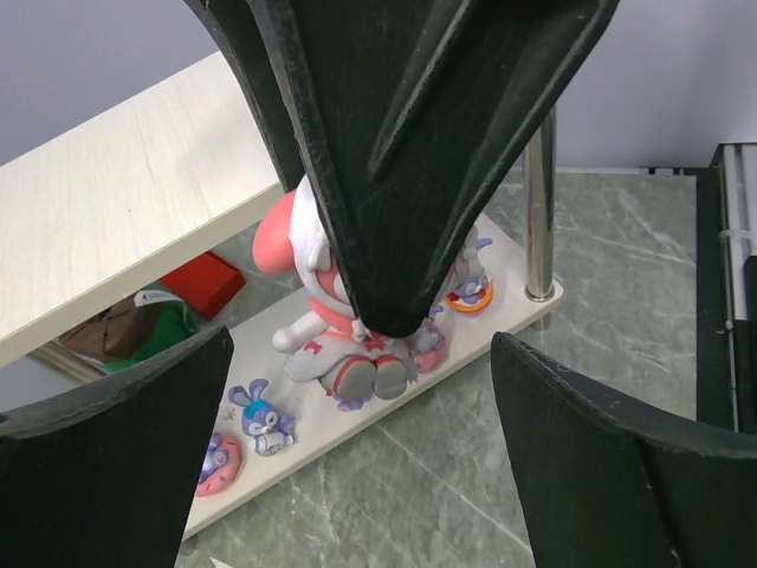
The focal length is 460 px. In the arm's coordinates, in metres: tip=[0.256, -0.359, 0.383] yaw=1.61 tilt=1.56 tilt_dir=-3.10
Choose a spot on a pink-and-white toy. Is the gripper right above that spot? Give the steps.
Pink-and-white toy: at (336, 321)
Going straight down, the gripper lands at: (358, 342)
Offset right in the picture ~ 0.007 m, ignoring height (the point only appears left of the landing spot because of the viewpoint)
Offset up in the picture ~ -0.016 m, ignoring height (the point only appears above the landing spot because of the viewpoint)
Picture right, in the arm's axes = (cos(yaw), sin(yaw)) = (cos(1.61), sin(1.61)) = (-0.039, 0.999)
Picture up, in the arm's axes = (-sin(yaw), cos(yaw)) = (-0.999, -0.039)
Move = offset right * picture right + offset up * picture up = 0.007 * (-0.039, 0.999) + (-0.016) * (-0.999, -0.039) = (0.016, 0.008) m
New position = tip + move = (0.256, -0.359) + (0.016, 0.008) = (0.272, -0.351) m
Distance to move = sqrt(0.016**2 + 0.008**2) = 0.018 m
Lined up (within 0.02 m)? 0.018 < 0.02, so yes
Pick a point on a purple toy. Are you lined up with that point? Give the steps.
Purple toy: at (219, 463)
Going straight down, the gripper lands at: (358, 342)
Offset right in the picture ~ -0.230 m
Offset up in the picture ~ 0.066 m, ignoring height (the point only appears below the landing spot because of the viewpoint)
Picture right, in the arm's axes = (cos(yaw), sin(yaw)) = (cos(1.61), sin(1.61)) = (-0.039, 0.999)
Picture up, in the arm's axes = (-sin(yaw), cos(yaw)) = (-0.999, -0.039)
Move = offset right * picture right + offset up * picture up = -0.230 * (-0.039, 0.999) + 0.066 * (-0.999, -0.039) = (-0.057, -0.232) m
New position = tip + move = (0.256, -0.359) + (-0.057, -0.232) = (0.199, -0.591) m
Distance to move = sqrt((-0.057)**2 + (-0.232)**2) = 0.239 m
Lined up (within 0.02 m)? 0.239 >= 0.02, so no
